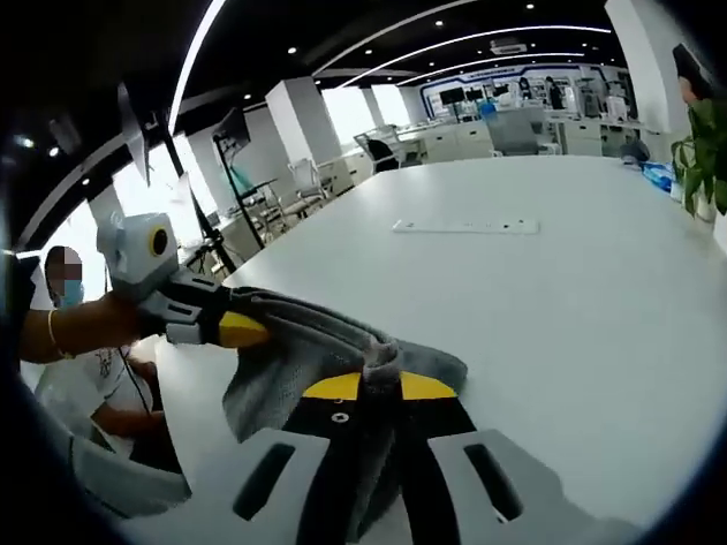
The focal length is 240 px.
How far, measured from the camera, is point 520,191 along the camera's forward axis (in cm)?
45.8

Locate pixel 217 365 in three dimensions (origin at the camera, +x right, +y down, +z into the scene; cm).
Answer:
(-24.3, 15.5, 32.8)

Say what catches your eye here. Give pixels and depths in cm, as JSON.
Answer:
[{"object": "grey towel", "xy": [304, 342], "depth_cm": 17.9}, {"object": "white strip", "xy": [466, 227], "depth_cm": 41.3}]

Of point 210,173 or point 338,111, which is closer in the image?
point 210,173

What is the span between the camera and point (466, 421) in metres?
0.065

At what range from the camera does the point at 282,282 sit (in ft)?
1.611

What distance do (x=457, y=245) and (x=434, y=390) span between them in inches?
12.68

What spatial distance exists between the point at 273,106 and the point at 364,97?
2.574 m

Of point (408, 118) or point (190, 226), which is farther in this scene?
point (408, 118)

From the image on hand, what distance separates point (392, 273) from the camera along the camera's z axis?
377mm

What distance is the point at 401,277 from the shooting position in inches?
14.12

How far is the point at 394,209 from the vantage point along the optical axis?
2.033 ft

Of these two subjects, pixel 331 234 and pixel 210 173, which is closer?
pixel 331 234

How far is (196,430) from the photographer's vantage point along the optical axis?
221 mm

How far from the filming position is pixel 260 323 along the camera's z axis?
0.195m

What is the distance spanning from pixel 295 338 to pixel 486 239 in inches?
12.81

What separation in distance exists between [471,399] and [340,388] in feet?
0.460

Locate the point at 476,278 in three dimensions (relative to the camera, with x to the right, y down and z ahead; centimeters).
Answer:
(14.8, 0.8, 29.5)
